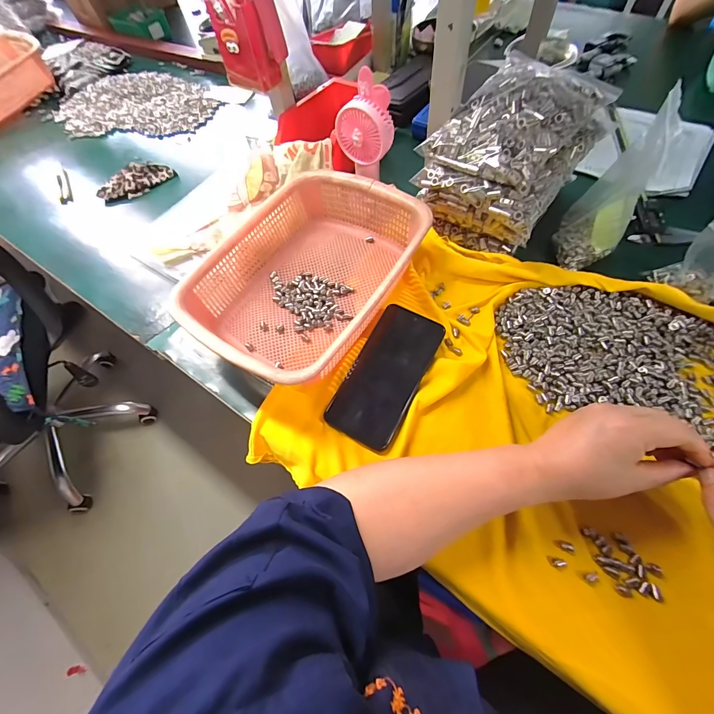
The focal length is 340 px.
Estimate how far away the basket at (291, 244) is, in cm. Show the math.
Opposite edges: (223, 359), (395, 187)
Real span parallel to the image plane ≈ 30.6 cm
Span in the image = sqrt((395 - 223)^2 + (359 - 187)^2) = 243 px
Distance = focal length * real span / span in the image = 340 * 30.6 / 243 = 42.8 cm
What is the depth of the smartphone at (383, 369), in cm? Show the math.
Opposite edges: (421, 315), (351, 438)
Real span parallel to the image plane ≈ 16.2 cm
Span in the image = sqrt((421 - 351)^2 + (438 - 315)^2) = 142 px
Distance = focal length * real span / span in the image = 340 * 16.2 / 142 = 38.8 cm
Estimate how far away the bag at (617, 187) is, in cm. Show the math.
Opposite edges: (680, 121), (558, 265)
Real span parallel to the image plane ≈ 22.7 cm
Span in the image = sqrt((680 - 558)^2 + (265 - 121)^2) = 189 px
Distance = focal length * real span / span in the image = 340 * 22.7 / 189 = 40.8 cm
